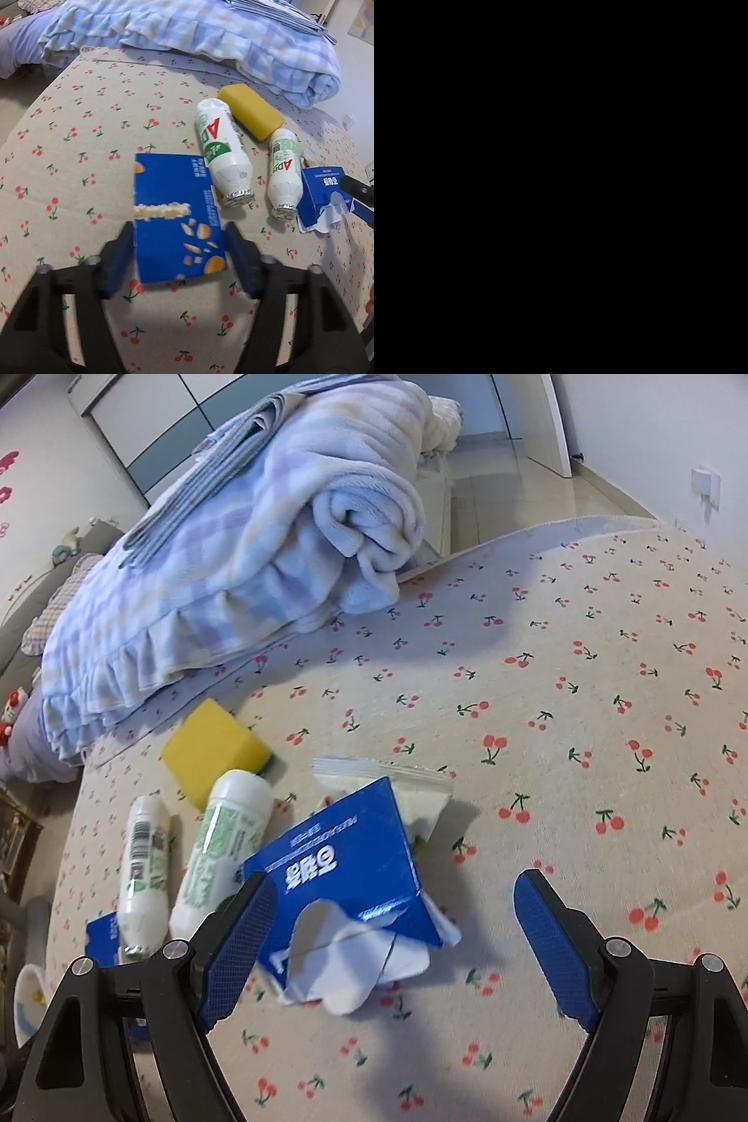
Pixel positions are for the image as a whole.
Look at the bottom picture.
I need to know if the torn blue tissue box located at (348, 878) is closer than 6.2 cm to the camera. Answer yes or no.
no

